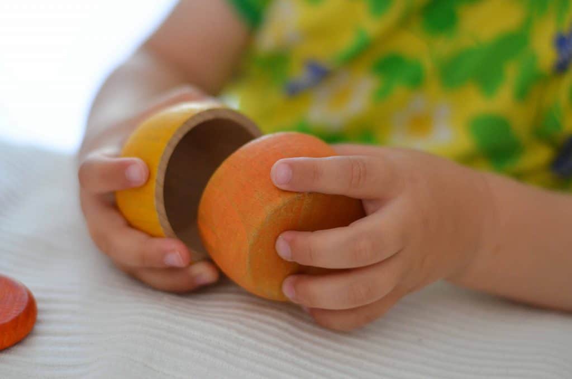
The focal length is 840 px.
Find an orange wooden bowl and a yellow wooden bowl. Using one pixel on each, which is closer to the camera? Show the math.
Orange wooden bowl: at (264, 212), depth: about 30.5 cm
Yellow wooden bowl: at (181, 166), depth: about 37.7 cm
Compare the depths: 30.5 < 37.7
Closer to the camera: orange wooden bowl
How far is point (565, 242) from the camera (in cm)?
39.9
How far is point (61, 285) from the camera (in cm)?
35.5
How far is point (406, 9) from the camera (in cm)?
47.5
